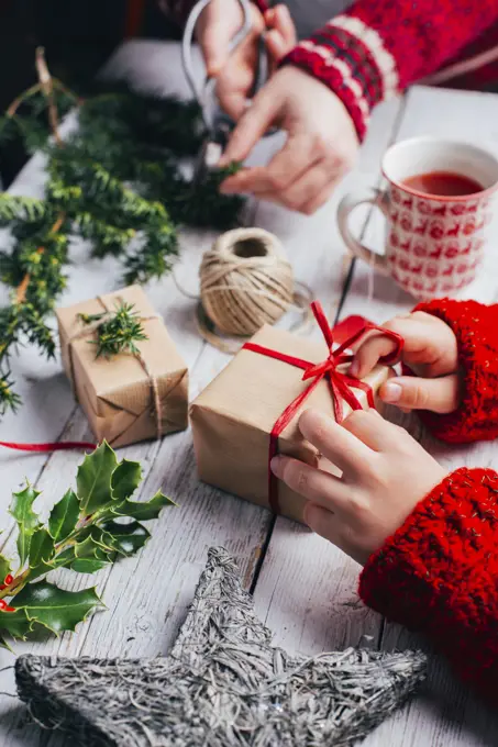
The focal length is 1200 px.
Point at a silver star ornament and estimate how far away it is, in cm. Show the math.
Position in the image: (220, 683)
Edge pixels: (19, 690), (421, 677)
Span in pixels = √((421 − 19)² + (690 − 677)²) = 402 px
Actual span ≈ 24.0 cm
Depth = focal length × actual span / span in pixels = 1200 × 24.0 / 402 = 71.6 cm
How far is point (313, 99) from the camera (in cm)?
106.1
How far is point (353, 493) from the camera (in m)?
0.79
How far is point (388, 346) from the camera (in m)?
0.86
